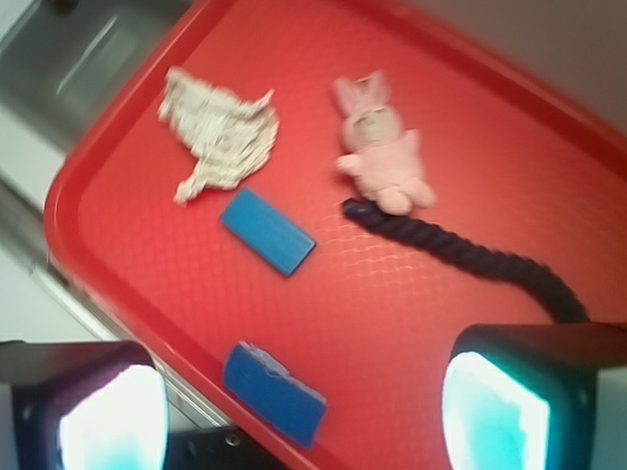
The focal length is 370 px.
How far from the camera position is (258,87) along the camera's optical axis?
276 millimetres

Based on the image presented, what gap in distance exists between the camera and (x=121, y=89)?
275 mm

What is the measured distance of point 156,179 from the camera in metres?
0.270

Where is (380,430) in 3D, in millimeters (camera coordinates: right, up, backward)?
(44, -129, -240)

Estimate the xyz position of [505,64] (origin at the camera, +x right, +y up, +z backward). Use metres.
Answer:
(0.140, 0.124, -0.263)

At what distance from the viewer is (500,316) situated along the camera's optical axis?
247mm

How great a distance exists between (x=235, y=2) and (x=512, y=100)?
0.752 feet

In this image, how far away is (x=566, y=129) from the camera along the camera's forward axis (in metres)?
0.261

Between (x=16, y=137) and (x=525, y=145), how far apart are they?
0.406 metres

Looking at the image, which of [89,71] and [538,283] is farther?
[89,71]

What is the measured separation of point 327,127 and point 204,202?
106 mm

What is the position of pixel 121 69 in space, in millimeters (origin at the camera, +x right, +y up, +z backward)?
(-158, 137, -287)

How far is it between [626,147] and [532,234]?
0.096 metres

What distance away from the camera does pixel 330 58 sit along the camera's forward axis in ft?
0.911

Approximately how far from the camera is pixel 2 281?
0.870ft

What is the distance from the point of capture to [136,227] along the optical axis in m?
0.266

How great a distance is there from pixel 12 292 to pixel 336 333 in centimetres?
25.4

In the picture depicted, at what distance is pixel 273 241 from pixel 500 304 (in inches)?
6.21

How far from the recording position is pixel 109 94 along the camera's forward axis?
284 millimetres
